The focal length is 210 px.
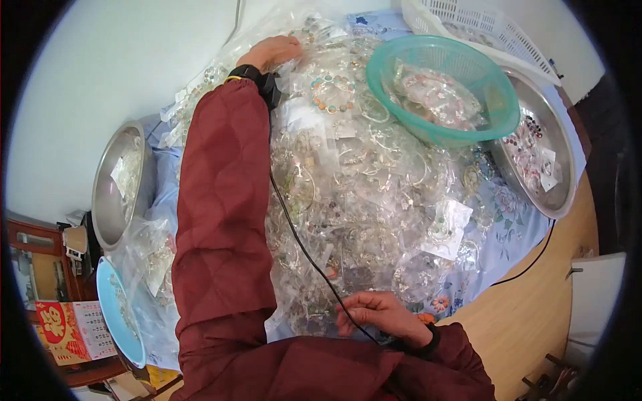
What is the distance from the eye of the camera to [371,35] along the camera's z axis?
1.283ft

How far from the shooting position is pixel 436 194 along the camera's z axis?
276 mm

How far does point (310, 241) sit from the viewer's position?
0.293 metres

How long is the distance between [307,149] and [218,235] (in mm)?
152

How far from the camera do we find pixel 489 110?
23.0 cm

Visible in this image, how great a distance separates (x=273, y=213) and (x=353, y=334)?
23.2cm

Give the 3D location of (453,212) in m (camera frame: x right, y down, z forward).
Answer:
(0.218, 0.022, 0.283)

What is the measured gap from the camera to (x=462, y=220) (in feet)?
0.937

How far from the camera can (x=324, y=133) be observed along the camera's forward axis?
24.1 centimetres

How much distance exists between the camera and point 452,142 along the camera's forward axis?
22.7 cm

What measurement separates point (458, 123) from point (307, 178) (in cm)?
23.1

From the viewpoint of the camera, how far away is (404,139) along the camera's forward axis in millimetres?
259

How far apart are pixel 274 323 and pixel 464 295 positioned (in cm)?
36.0

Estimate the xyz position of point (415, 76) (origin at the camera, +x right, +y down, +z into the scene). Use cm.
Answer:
(16.6, -21.6, 28.3)

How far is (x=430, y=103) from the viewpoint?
246 millimetres

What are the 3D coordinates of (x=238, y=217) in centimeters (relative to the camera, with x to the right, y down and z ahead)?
(-7.2, 1.7, 17.3)
